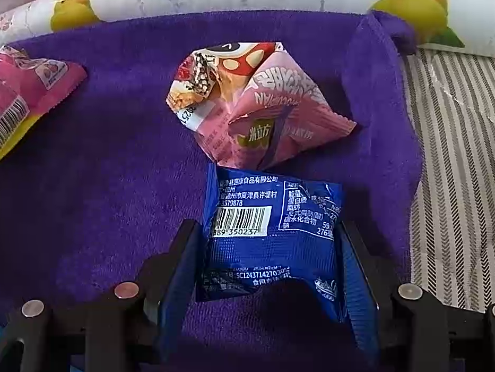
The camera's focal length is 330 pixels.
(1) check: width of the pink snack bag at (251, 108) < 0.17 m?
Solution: yep
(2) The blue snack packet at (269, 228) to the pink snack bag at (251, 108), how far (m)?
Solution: 0.048
